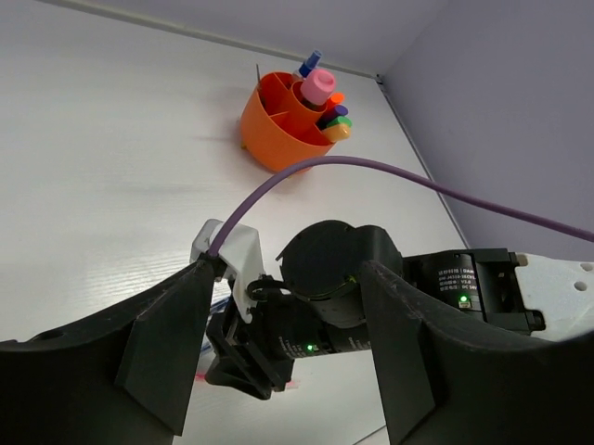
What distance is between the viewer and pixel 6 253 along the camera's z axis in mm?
351

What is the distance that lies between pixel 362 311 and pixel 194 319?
0.138 metres

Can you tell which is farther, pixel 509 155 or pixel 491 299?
pixel 509 155

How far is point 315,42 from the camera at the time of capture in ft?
2.697

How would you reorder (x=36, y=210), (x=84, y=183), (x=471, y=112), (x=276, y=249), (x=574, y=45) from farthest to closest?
(x=471, y=112) > (x=574, y=45) > (x=276, y=249) > (x=84, y=183) > (x=36, y=210)

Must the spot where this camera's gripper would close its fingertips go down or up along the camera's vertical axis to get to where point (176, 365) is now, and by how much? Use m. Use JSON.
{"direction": "down", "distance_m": 0.025}

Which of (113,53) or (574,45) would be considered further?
(574,45)

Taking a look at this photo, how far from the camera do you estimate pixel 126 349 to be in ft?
0.253

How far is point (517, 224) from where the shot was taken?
2.433 ft

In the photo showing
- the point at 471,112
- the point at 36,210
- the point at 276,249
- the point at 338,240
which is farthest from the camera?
the point at 471,112

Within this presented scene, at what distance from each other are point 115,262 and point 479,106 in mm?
775

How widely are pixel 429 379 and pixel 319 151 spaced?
1.616ft

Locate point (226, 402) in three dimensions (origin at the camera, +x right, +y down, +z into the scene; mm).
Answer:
(-78, 188, 387)

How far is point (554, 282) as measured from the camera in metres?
0.234

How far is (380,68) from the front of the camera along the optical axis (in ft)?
3.148

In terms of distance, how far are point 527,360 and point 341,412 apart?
456 mm

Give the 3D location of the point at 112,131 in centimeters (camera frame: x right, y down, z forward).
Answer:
(-24.7, -12.8, 47.6)

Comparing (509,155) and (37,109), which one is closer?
(37,109)

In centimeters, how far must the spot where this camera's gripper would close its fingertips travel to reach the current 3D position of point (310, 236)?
9.2

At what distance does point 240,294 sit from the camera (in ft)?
0.924

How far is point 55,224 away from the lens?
1.266ft

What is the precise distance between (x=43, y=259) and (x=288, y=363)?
269 millimetres

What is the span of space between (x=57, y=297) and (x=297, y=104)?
374 millimetres

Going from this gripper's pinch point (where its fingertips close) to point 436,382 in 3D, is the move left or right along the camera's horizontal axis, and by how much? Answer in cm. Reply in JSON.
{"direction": "right", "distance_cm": 3.2}

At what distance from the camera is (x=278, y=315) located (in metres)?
0.297

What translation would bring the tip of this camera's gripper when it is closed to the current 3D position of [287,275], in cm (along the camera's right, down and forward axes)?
(-0.2, 1.4, 8.2)

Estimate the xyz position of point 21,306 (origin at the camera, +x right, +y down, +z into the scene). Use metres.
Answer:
(-0.261, 0.074, 0.338)
